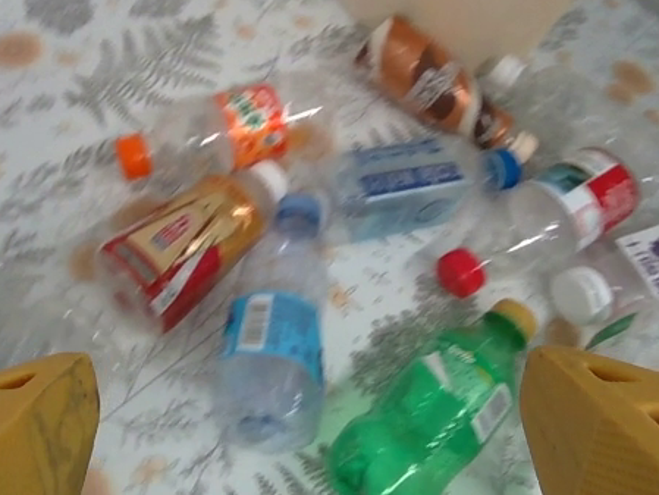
If this photo were flipped top-to-bottom, on which side would the white cap at x=583, y=295 appear, left or right? Answer: right
If the photo is revealed on screen with an upward wipe, which of the white cap at x=583, y=295 or the crushed green bottle at x=394, y=460 shows up first? Answer: the crushed green bottle
Cutting away the image from the bottom up, is the white cap at x=583, y=295 gone before the crushed green bottle at x=394, y=460? Answer: no
In standard image pixel coordinates, would the check x(the white cap at x=583, y=295) < x(the crushed green bottle at x=394, y=460) pass? Answer: no
